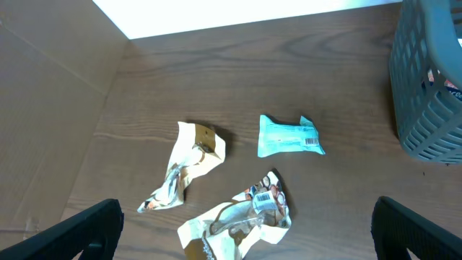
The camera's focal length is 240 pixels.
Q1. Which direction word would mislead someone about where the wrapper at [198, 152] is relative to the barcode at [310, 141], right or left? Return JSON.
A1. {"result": "right"}

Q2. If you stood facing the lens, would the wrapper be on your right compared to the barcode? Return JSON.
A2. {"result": "yes"}

